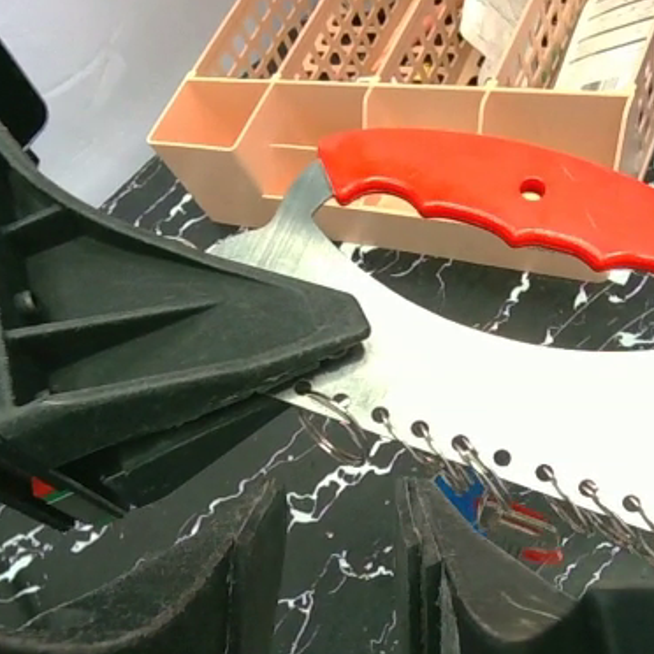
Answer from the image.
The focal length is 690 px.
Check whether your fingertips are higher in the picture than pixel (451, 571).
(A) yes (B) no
(A) yes
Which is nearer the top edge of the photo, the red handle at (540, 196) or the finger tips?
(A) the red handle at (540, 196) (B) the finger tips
(A) the red handle at (540, 196)
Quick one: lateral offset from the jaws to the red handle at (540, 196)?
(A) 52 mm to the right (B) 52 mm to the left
(A) 52 mm to the right
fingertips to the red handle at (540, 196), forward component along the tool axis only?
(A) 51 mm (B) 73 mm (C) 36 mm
(B) 73 mm
